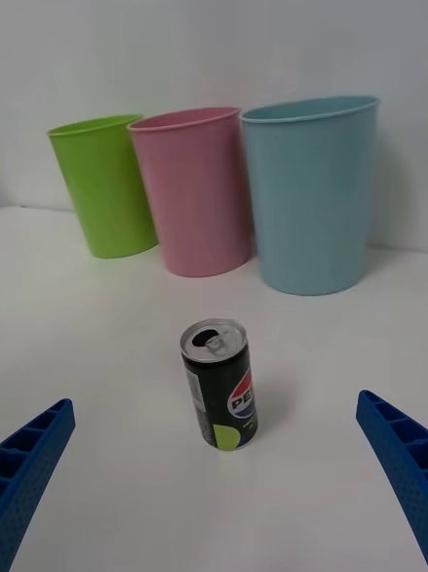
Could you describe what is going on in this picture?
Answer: An opened dark Pepsi can stands upright on a white surface, between two blue gripper fingers at the edges of the view. Behind it, green, pink and light blue bins are lined up in front of a pale wall.
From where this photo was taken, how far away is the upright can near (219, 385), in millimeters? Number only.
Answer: 283
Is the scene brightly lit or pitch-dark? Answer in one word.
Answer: Bright
